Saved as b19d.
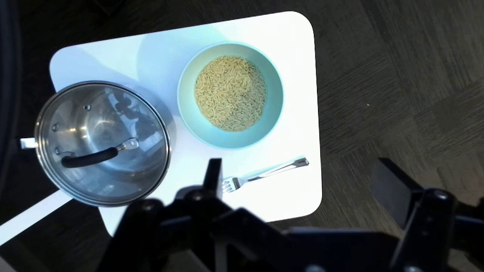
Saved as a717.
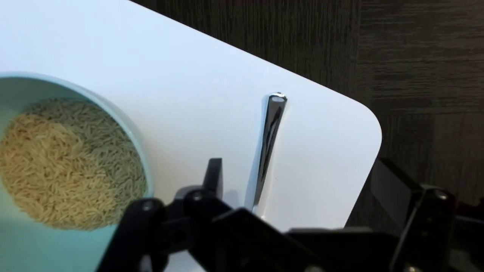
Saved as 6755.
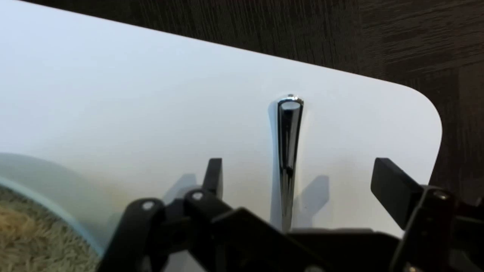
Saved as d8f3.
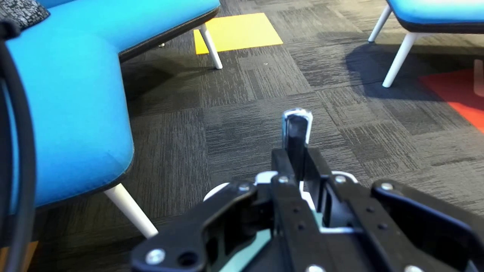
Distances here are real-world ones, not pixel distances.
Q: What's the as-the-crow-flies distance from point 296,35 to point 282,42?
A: 0.150 metres.
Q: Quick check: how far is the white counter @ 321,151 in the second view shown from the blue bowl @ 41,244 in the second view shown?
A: 0.242 metres.
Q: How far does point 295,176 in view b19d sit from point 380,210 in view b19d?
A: 1.011 metres.
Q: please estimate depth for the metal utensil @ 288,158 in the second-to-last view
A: 0.180 metres.
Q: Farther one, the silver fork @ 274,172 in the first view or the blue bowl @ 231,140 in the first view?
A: The silver fork.
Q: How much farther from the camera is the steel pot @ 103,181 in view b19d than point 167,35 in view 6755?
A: 0.225 metres.
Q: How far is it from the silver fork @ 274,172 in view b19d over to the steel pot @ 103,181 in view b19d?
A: 0.269 metres.
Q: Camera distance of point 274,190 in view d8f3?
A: 0.117 metres.
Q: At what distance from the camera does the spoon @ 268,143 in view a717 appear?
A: 0.252 metres.
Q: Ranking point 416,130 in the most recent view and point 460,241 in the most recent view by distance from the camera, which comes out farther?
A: Point 416,130 in the most recent view.
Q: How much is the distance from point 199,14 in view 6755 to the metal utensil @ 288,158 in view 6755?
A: 0.730 metres.
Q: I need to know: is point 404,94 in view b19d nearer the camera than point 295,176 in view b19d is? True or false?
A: False.
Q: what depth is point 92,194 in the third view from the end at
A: 0.225 metres.
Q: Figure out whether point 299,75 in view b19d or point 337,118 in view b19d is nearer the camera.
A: Point 299,75 in view b19d.
